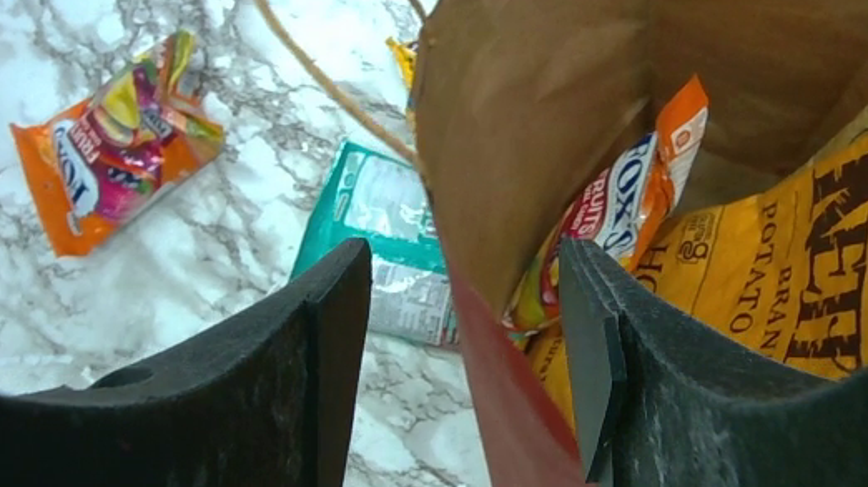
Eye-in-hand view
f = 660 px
Right now, the teal packet is 33.3 cm from the gripper tips.
